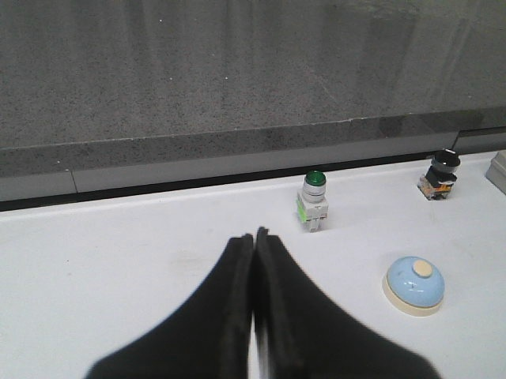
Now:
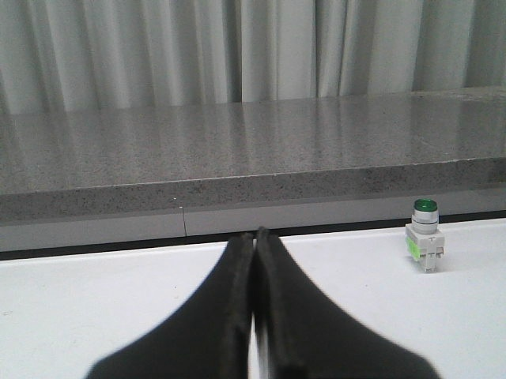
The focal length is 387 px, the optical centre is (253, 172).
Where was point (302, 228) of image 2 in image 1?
[202, 180]
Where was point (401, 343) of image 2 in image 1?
hidden
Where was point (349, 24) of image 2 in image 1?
out of view
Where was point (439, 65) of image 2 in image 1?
out of view
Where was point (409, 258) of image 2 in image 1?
[297, 216]
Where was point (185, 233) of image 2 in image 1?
[75, 190]
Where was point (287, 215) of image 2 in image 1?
[187, 170]
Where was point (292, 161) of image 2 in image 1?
[192, 114]
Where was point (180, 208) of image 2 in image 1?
[66, 170]
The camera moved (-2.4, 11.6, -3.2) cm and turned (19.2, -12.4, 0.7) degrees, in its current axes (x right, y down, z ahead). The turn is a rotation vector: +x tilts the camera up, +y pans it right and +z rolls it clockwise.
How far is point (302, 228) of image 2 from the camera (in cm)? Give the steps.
Match in image 1: (202, 180)
Lens distortion: small
Corrected for the turn = (202, 180) rotated by (-19.2, 12.4, -0.7) degrees = (287, 316)
Parallax in y = 316 - 228 = 88 px
Pixels from centre = 316 - 172 = 144 px
Depth = (focal length * move down - pixels from centre * move ahead) / parallax = (387 * 11.6 - 144 * (-3.2)) / 88 = (4489.2 - (-460.8)) / 88 = 4950 / 88 = 56.2 cm
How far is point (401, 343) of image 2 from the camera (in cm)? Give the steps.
Match in image 1: hidden, so can't triangulate
Depth by eye ≈ 35.3 cm
